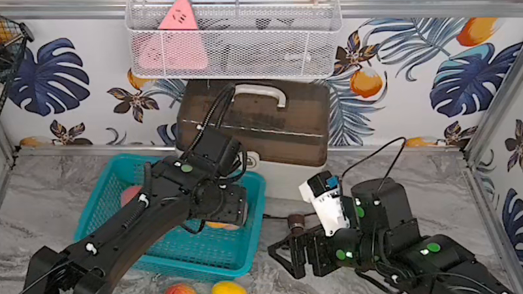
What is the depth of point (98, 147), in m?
1.294
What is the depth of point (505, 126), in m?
1.150
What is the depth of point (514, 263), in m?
1.091
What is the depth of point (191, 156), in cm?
72.8
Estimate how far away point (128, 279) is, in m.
1.004
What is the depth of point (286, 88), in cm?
104.7
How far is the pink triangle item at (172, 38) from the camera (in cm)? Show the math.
Physical span ≈ 11.6 cm
Endpoints: (172, 6), (172, 70)
Span in the image = 70 − 6 = 64 px
Focal length ≈ 490 px
Distance from the camera = focal length × physical span / span in the image = 490 × 11.6 / 64 = 88.8 cm
